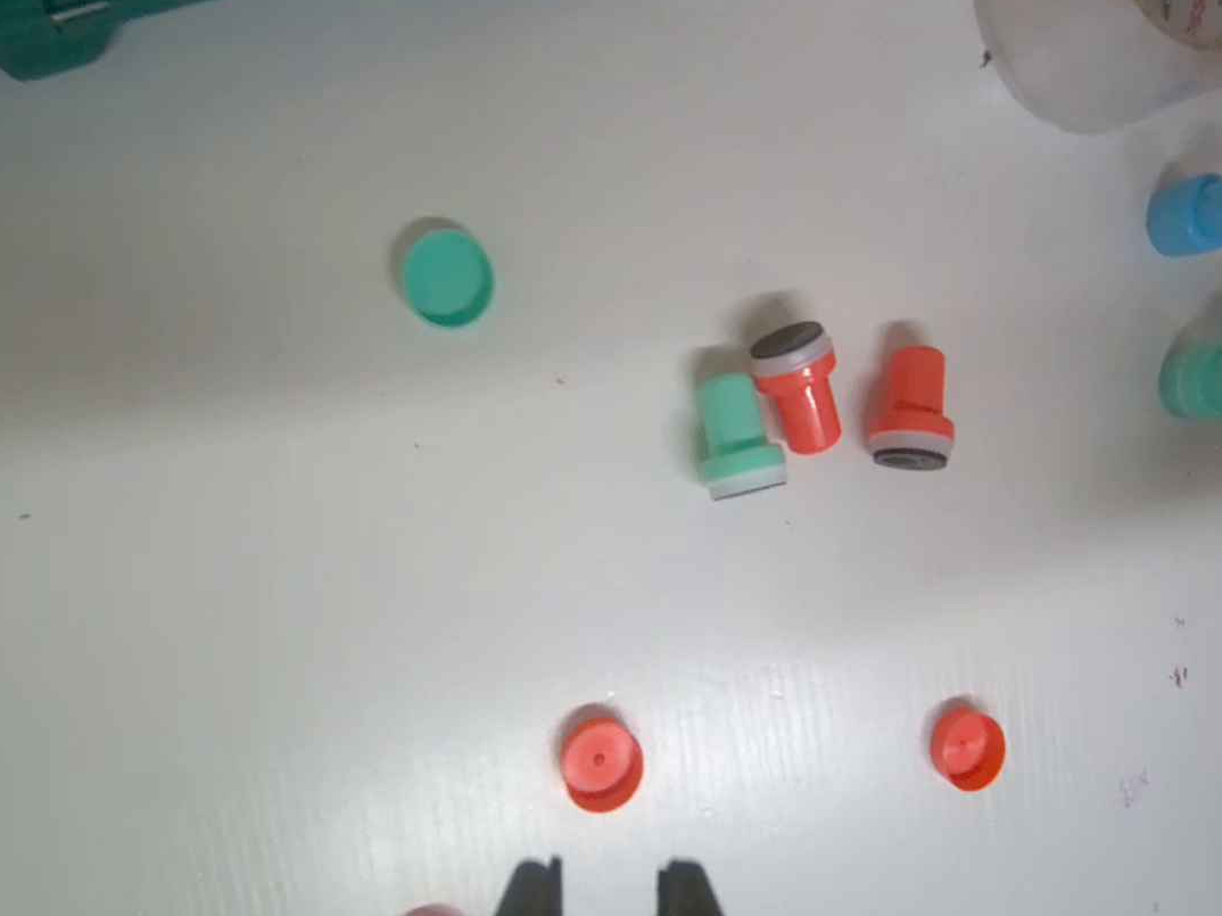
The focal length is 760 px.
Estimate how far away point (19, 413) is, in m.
0.200
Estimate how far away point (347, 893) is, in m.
0.227
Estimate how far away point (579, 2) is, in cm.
23.1
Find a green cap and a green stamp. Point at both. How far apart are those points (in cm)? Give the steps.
Green cap: pixel (447, 274), depth: about 22.2 cm
Green stamp: pixel (737, 434), depth: about 23.3 cm
Difference across the image: about 9.6 cm
Depth difference = 23.3 - 22.2 = 1.1 cm
Total distance = sqrt(difference across the image^2 + depth difference^2) = sqrt(9.6^2 + 1.1^2) = 9.7 cm
